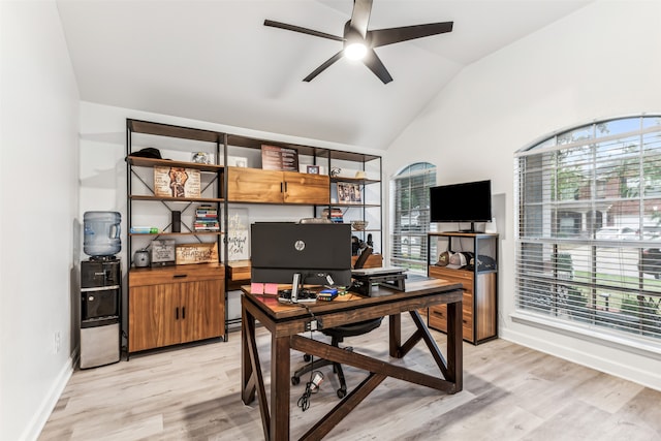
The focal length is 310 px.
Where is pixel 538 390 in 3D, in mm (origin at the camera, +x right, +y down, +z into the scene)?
(1605, 1314, 2404)

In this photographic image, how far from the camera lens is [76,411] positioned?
2.15 m

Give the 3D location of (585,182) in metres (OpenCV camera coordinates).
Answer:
(2.42, -0.36, 2.96)

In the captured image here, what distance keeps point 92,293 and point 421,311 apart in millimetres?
3617

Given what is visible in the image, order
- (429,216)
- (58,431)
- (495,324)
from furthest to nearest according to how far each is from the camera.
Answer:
(429,216), (495,324), (58,431)

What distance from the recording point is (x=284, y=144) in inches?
157

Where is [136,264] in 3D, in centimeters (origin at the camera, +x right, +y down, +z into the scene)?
(-207, 47, 333)

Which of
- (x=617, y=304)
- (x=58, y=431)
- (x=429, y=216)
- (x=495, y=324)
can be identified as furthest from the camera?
(x=429, y=216)

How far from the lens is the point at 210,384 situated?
250 centimetres

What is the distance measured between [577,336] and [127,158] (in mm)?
4658

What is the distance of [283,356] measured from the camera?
163 cm

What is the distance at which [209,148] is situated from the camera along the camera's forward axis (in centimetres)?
382

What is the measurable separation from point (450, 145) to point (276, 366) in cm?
358

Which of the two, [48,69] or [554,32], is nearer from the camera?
[48,69]

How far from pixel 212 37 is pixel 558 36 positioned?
334 centimetres

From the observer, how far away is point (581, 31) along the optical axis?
9.50 ft

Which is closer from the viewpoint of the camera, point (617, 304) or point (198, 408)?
point (198, 408)

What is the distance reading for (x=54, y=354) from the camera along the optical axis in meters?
2.28

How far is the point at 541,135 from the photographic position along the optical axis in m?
3.17

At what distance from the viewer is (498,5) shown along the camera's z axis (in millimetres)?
2900

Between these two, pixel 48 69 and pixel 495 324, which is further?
pixel 495 324

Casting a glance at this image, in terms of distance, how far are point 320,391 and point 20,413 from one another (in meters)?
1.77

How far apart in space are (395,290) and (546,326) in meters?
2.09
